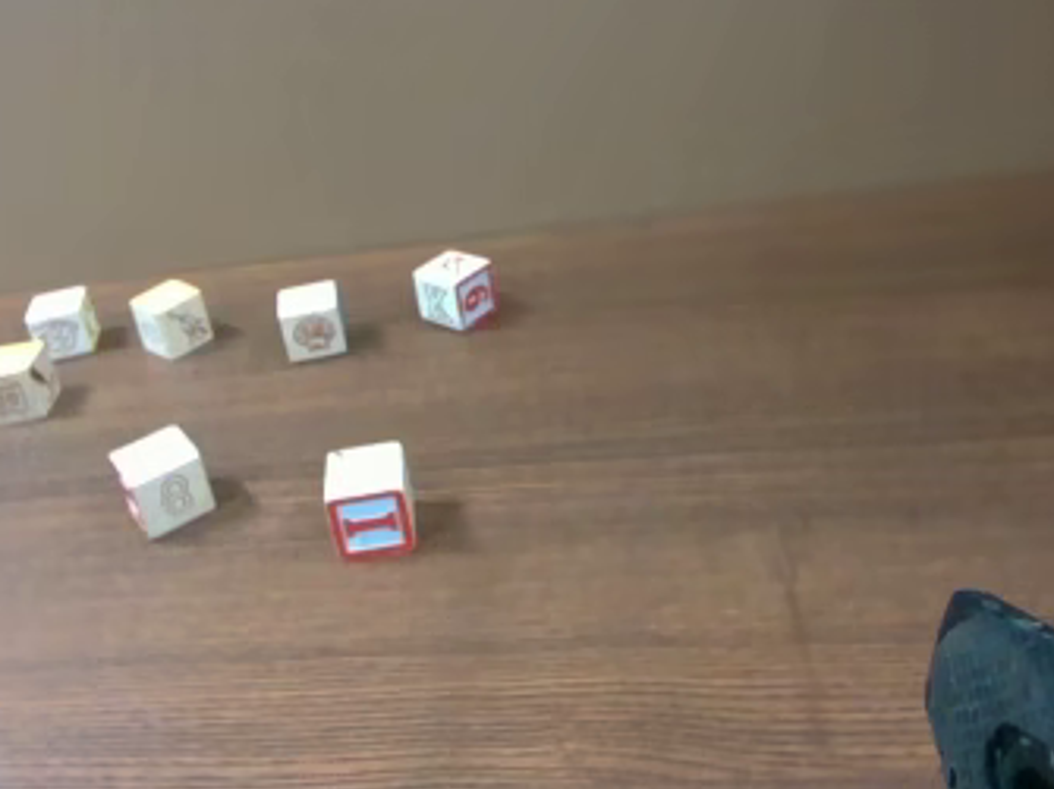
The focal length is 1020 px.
**Question:** Looking from the camera, should the label 'the white cube at (158, 466) is on the right of the red-marked cube at (369, 498)' be rejected? Return JSON.
**Answer:** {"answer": "yes"}

**Question:** If crop_x is updated from the red-marked cube at (369, 498)'s center x to the white cube at (158, 466)'s center x, does the crop move toward the left or right? Return JSON.
**Answer:** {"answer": "left"}

